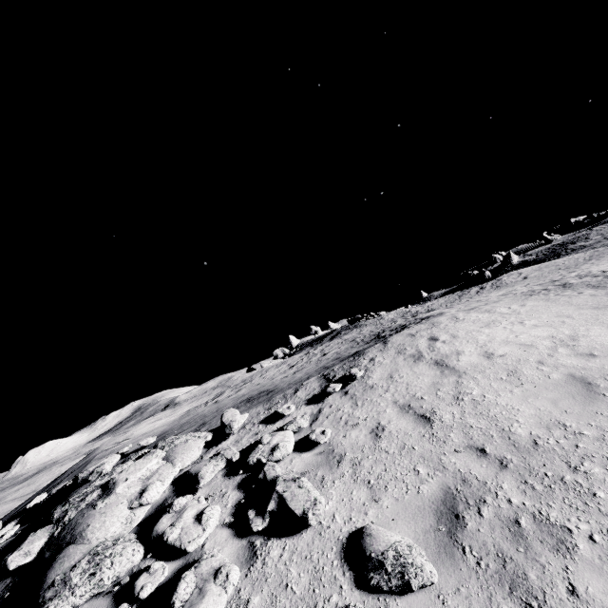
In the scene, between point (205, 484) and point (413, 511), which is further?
point (205, 484)

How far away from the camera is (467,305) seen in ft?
64.8

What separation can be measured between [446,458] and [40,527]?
10.2 metres

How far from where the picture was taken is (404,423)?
21.9ft

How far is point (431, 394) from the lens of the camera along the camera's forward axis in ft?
24.2

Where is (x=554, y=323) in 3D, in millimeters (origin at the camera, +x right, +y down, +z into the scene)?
(8016, 624, 9734)

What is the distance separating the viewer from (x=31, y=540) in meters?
6.71

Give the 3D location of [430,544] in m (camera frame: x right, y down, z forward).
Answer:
(1.67, 3.17, 4.00)

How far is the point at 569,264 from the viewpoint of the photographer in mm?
27016

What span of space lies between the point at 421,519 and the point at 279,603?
86.3 inches

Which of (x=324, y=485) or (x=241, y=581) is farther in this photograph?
(x=324, y=485)

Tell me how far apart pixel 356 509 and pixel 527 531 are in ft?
7.52

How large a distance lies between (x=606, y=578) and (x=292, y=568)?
361cm

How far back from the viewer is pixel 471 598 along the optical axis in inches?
130

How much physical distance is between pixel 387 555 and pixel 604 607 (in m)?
2.09

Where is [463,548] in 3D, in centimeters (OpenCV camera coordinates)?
(200, 308, 382)

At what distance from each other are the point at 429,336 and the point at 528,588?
8586 mm

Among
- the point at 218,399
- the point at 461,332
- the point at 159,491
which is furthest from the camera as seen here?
the point at 218,399

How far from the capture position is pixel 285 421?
338 inches

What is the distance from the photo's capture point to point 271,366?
103ft

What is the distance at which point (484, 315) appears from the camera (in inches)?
510

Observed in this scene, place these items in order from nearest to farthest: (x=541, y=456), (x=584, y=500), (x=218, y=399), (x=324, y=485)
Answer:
1. (x=584, y=500)
2. (x=541, y=456)
3. (x=324, y=485)
4. (x=218, y=399)

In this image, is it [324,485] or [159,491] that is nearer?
[324,485]
